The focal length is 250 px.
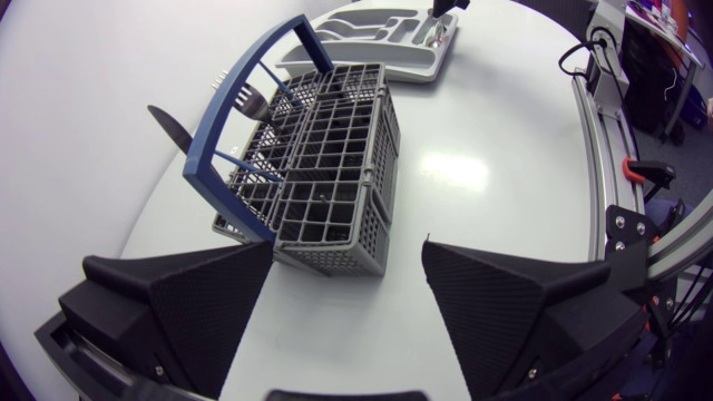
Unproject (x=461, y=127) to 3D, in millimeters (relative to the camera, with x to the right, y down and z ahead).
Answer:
(166, -78, 330)

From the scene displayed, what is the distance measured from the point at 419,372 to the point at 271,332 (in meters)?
0.180

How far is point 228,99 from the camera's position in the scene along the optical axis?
0.149m

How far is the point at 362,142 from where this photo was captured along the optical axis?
21.7cm

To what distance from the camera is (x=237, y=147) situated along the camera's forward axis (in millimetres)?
489

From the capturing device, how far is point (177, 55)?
1.734 feet

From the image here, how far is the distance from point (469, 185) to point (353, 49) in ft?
1.225

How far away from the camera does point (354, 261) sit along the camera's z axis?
0.665ft

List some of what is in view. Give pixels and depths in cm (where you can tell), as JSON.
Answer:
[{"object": "steel knife", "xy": [174, 125], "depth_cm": 16.0}, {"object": "grey mesh cutlery basket", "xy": [335, 217]}, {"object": "steel fork", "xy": [247, 103], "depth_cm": 20.6}]

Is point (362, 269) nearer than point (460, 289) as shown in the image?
No

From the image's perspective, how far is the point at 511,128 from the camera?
11.79 inches

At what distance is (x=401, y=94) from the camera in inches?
16.05

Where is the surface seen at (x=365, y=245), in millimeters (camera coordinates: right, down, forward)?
(17, 53, 204)

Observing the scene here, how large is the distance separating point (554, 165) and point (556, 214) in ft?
0.236

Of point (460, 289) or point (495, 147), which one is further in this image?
point (495, 147)

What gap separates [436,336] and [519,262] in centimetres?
21.0

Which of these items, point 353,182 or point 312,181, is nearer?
point 353,182

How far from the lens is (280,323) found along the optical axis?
0.266 meters
